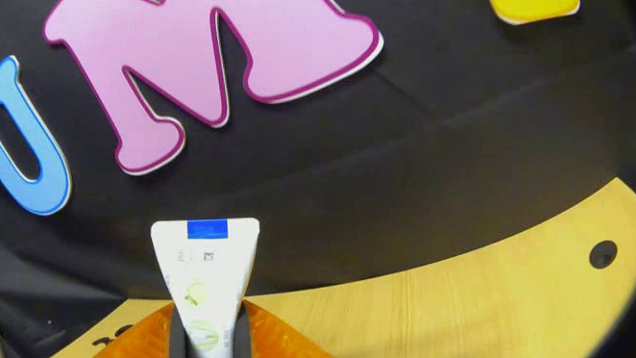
Q: Is the spot at pixel (428, 66) in front of the spot at pixel (382, 303), as seen from the camera?
A: yep
Q: Camera-to-spot at pixel (73, 329) range?
A: 24.3 inches
Q: depth of the spot at pixel (260, 194)
A: 14.9 inches
Q: Out of the spot at pixel (443, 224) and the spot at pixel (128, 250), which is closer in?
A: the spot at pixel (443, 224)
Q: Distance of the spot at pixel (261, 281) from the lens?
A: 19.2 inches
Q: how far the spot at pixel (443, 224) from the spot at pixel (261, 281)
A: 11.9 inches
